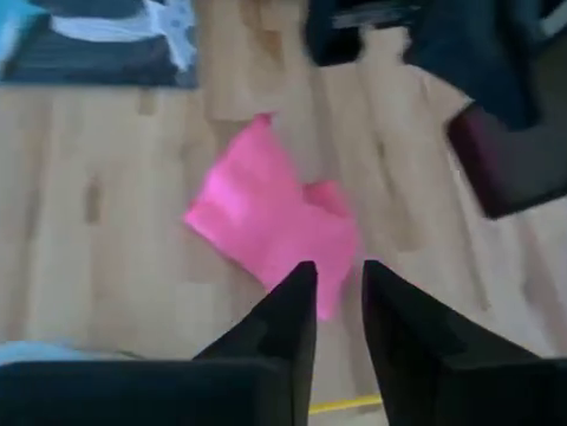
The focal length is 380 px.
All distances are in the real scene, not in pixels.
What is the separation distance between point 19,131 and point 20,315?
15.9 cm

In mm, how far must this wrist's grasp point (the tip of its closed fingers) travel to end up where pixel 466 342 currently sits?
49

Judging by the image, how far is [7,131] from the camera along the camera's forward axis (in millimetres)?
342

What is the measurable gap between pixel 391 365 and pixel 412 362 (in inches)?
0.49

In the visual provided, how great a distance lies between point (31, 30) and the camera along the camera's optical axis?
0.38 meters

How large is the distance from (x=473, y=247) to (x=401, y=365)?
1.159 ft

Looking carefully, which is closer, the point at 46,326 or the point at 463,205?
the point at 46,326

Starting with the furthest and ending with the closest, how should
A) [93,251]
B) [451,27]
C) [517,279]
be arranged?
[517,279] → [93,251] → [451,27]

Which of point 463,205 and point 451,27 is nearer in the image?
point 451,27

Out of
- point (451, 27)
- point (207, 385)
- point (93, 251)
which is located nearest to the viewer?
point (207, 385)

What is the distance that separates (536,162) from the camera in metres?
0.19

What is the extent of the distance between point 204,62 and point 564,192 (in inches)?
13.75

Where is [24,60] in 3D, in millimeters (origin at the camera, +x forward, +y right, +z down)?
(365, -238, -139)

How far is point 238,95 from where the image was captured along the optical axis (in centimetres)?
40.0

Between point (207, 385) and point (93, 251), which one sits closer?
point (207, 385)

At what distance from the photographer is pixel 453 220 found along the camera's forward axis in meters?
0.39

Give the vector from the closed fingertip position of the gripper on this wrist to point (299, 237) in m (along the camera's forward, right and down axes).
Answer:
(0.207, -0.004, 0.001)

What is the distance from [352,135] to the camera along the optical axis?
16.03 inches

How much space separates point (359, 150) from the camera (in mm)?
402

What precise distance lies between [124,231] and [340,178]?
0.20 metres

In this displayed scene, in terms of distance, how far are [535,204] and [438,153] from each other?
23.0 centimetres

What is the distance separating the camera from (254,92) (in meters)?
0.41

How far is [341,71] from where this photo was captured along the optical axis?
1.440 ft

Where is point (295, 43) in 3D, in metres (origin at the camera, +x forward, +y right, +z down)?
(0.442, 0.015, -0.195)

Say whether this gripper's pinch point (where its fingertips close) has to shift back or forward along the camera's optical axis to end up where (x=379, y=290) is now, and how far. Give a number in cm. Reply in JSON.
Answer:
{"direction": "back", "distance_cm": 2.3}

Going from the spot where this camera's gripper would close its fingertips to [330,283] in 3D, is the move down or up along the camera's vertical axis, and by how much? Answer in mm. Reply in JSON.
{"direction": "down", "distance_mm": 39}

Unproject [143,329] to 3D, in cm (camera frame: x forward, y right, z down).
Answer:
(30.2, -10.8, 9.0)
